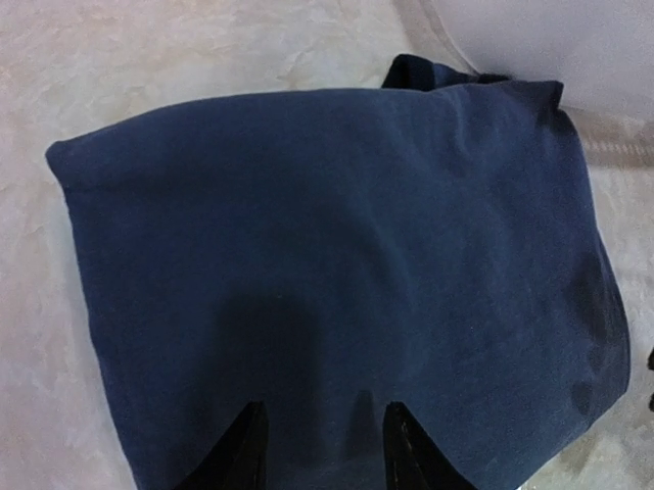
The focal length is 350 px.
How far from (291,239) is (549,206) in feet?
0.449

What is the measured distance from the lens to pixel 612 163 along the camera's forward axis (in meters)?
0.216

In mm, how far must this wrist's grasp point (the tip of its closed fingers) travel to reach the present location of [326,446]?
44

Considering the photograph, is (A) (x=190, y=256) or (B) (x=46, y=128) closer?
(A) (x=190, y=256)

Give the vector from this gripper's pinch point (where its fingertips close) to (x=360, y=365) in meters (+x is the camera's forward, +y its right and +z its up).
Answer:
(0.041, 0.014, 0.002)

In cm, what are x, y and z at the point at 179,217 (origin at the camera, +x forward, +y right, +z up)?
(12.9, -5.7, 0.9)

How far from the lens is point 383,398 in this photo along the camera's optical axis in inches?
5.25

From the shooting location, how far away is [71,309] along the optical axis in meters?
0.150

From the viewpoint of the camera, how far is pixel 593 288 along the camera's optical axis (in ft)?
0.520

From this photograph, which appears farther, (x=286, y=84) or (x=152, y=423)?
(x=286, y=84)

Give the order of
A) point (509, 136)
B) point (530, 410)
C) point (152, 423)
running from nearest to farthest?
point (152, 423) → point (530, 410) → point (509, 136)

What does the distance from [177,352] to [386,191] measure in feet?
0.351

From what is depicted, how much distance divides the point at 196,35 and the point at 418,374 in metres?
0.232

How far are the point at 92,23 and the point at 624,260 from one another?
44.0cm

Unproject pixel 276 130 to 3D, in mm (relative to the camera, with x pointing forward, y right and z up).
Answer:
(135, -19, 44)

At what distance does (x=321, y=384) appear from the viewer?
0.129 m

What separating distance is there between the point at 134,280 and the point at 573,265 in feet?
0.711

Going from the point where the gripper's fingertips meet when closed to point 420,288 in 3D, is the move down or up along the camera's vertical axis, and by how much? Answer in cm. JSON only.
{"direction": "up", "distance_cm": 3.2}

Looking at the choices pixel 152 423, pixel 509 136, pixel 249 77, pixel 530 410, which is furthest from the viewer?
pixel 249 77

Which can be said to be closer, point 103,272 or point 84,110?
point 103,272

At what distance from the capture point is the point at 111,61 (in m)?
0.178

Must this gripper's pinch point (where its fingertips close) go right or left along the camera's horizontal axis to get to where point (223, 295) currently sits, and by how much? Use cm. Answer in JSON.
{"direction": "left", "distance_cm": 3.9}

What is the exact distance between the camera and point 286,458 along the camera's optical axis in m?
0.121

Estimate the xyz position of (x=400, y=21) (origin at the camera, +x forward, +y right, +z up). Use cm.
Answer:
(20.9, 5.3, 15.4)

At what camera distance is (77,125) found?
168 mm

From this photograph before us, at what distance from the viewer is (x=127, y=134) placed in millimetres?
124

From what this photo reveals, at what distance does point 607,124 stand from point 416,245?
24.7 cm
